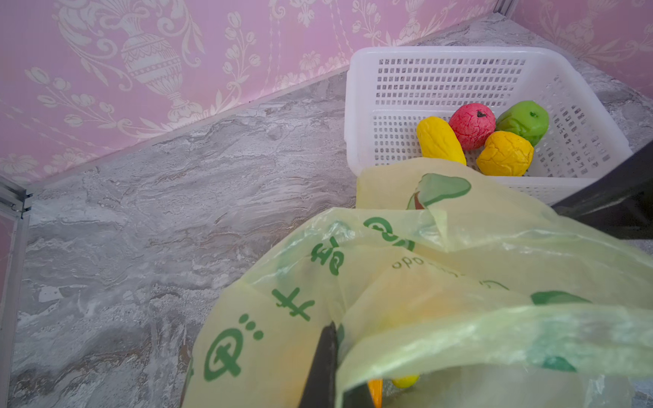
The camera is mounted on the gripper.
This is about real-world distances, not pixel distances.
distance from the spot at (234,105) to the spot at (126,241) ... 312 millimetres
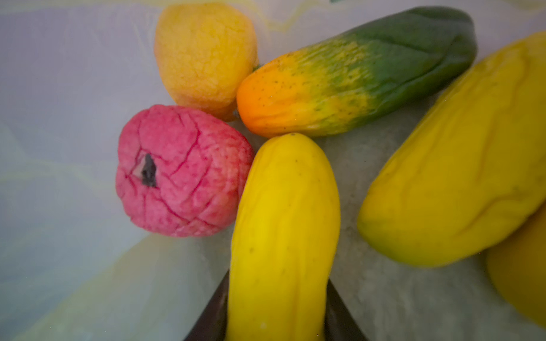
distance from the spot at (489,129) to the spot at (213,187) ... 100 millimetres
